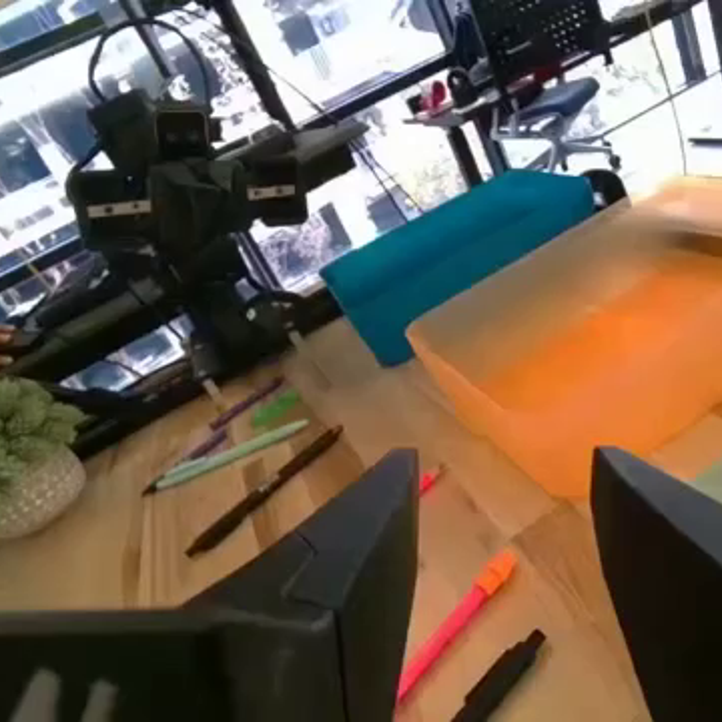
1. What's the left/right, up/down, in/out move that gets the jaws onto the black pen located at <223, 528>? Use a full sentence.
For the jaws to reach the black pen located at <223, 528>, they need to travel 17.6 centimeters left, 21.9 centimeters down and 29.7 centimeters forward.
2. How far do I shift left or right to line up with the orange bin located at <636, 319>? Use a full sentence.
The sideways correction needed to align the end effector with the orange bin is 12.8 centimeters right.
3. What's the approach distance from the fingertips to the pink pen located at <494, 574>? Use a full sentence.
Moving straight along its axis, the tool tip reaches the level of the pink pen located at <494, 574> after 17.2 centimeters.
4. Please tell me if, in the camera image, the end effector must shift up or down to be aimed at the pink pen located at <494, 574>. Use a full sentence.
From the wrist cam's viewpoint, getting the tool on the pink pen located at <494, 574> means going down.
5. Range to the orange bin? Use a full sentence.
Looking through the camera, the orange bin is about 49.2 centimeters away.
